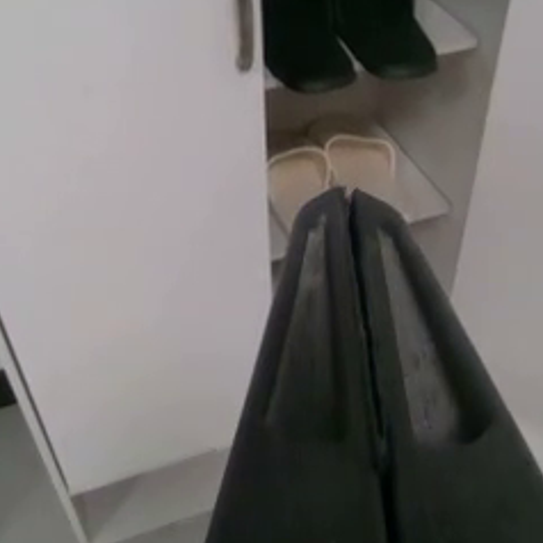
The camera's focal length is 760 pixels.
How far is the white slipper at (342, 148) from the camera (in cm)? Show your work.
Real span ≈ 11.3 cm
Edge pixels: (308, 132), (395, 173)
Span in the image = √((395 − 308)² + (173 − 132)²) = 96 px
Distance from the camera = focal length × real span ÷ span in the image = 760 × 11.3 ÷ 96 = 89.5 cm
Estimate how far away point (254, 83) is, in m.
0.555
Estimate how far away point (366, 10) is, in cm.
68.1
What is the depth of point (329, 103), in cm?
89.5
